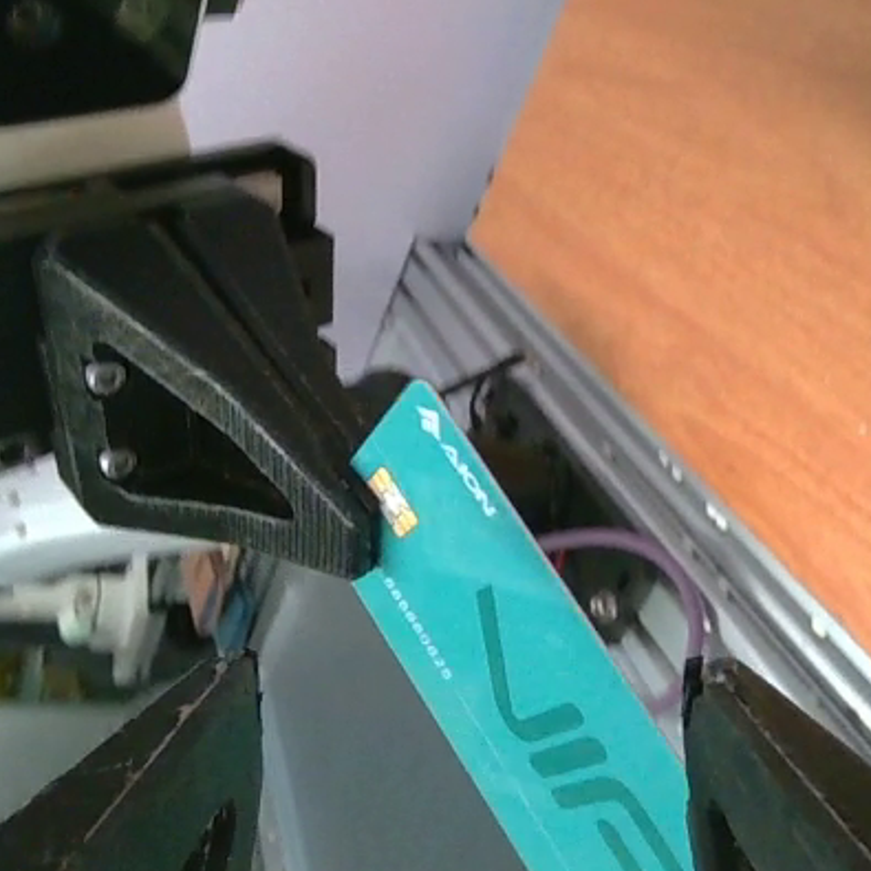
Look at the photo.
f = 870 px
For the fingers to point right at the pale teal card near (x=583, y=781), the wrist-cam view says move down.
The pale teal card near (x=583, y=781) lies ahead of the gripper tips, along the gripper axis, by 2.0 cm.
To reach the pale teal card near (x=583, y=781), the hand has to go right.
